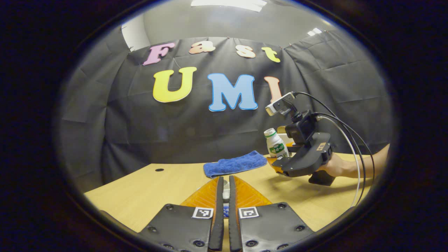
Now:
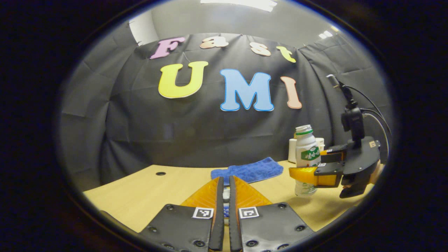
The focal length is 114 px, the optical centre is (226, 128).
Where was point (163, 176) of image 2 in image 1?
[161, 172]
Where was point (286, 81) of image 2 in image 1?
[269, 80]
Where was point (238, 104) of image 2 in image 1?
[224, 105]
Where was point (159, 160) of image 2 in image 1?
[156, 159]
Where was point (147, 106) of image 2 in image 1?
[144, 110]
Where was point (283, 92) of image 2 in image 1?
[267, 91]
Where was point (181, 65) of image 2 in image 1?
[172, 71]
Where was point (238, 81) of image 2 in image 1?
[224, 83]
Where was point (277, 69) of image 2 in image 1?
[261, 70]
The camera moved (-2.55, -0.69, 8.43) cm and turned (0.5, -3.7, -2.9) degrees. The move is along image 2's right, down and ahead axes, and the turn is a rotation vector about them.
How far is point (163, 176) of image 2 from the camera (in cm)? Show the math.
Same point in image 1: (161, 172)
Lens distortion: too large to triangulate
Depth by eye ≈ 45.9 cm
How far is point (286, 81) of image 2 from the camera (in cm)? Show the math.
Same point in image 1: (269, 80)
Lens distortion: too large to triangulate
Depth by eye ≈ 72.0 cm
